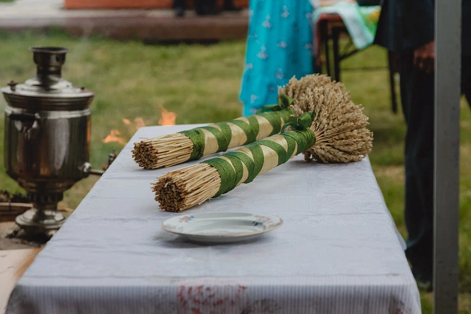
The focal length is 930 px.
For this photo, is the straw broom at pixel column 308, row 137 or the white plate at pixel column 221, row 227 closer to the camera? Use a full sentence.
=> Between the straw broom at pixel column 308, row 137 and the white plate at pixel column 221, row 227, the one closer to the camera is the white plate.
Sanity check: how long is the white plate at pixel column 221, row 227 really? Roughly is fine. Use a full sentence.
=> The longest visible dimension of the white plate at pixel column 221, row 227 is 0.2 m.
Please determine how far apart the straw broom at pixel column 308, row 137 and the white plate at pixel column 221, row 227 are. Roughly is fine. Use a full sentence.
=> From the straw broom at pixel column 308, row 137 to the white plate at pixel column 221, row 227 it is 0.5 m.
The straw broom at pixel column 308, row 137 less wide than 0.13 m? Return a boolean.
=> False
